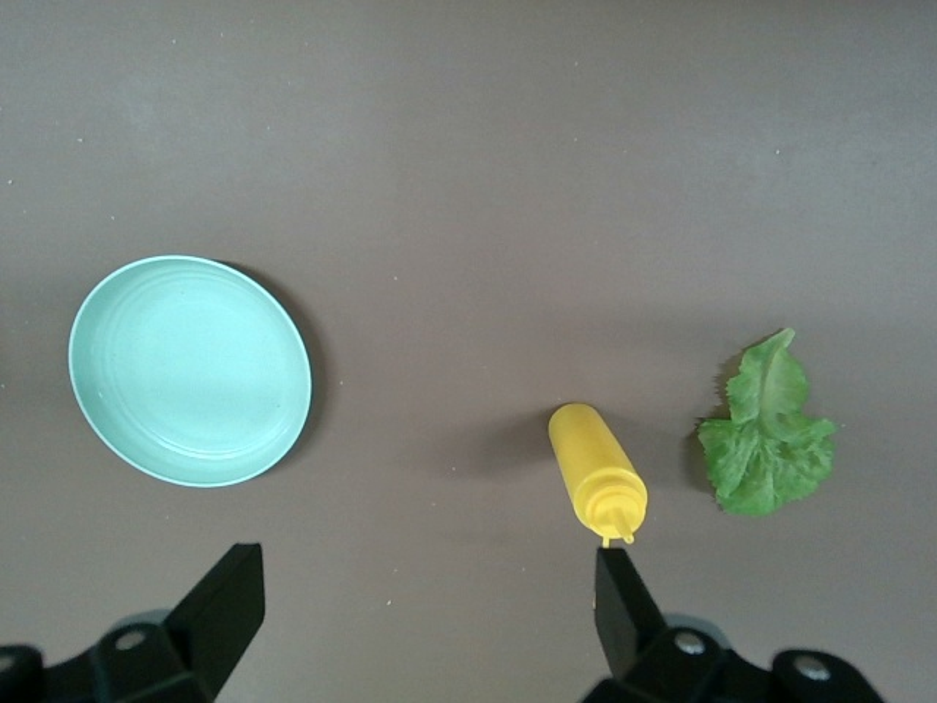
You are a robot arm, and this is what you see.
Input: How far past the fingertips, in the pointing direction, is the green lettuce leaf at <766, 440>?
Output: Approximately 31.6 cm
Input: Left or right: where is the green lettuce leaf at <766, 440> relative to the jaws?
Output: Right
